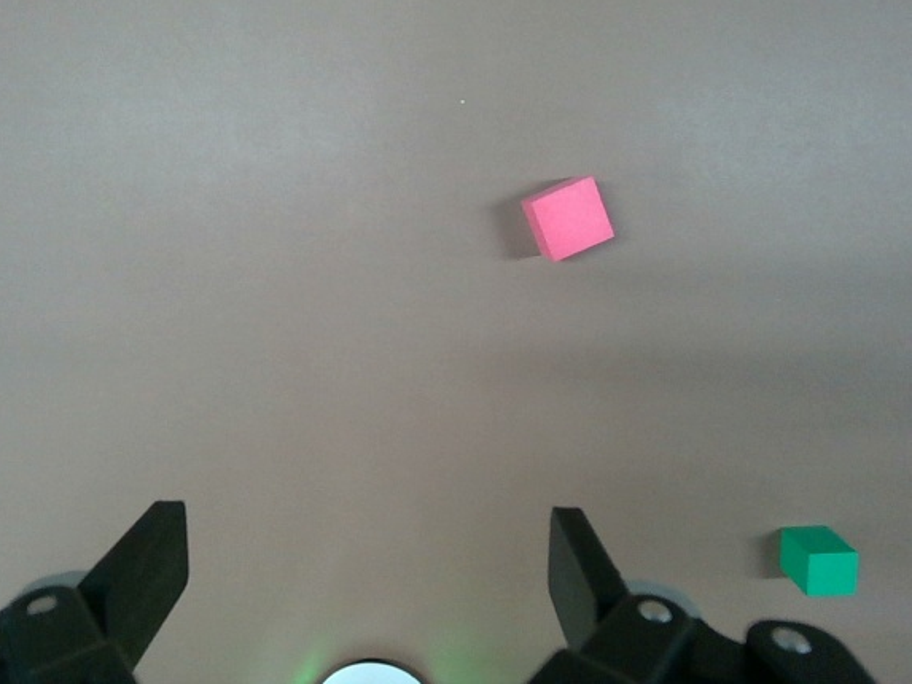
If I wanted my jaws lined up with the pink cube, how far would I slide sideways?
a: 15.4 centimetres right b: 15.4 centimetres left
a
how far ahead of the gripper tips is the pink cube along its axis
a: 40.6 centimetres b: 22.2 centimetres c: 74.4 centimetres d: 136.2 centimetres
a
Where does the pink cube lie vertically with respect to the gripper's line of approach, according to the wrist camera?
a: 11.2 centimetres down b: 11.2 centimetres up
b
